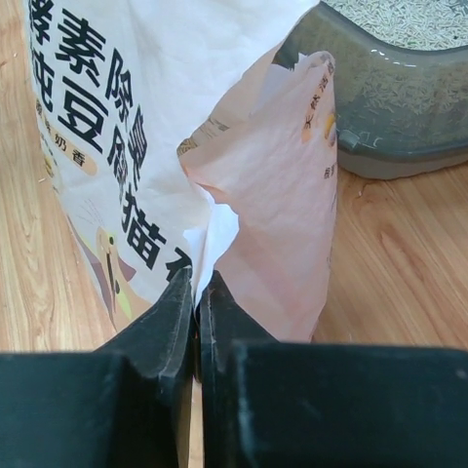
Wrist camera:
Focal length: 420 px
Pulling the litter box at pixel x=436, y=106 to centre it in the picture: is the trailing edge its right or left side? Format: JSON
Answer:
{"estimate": "right"}
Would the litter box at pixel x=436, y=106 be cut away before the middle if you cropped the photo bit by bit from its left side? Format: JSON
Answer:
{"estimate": "no"}
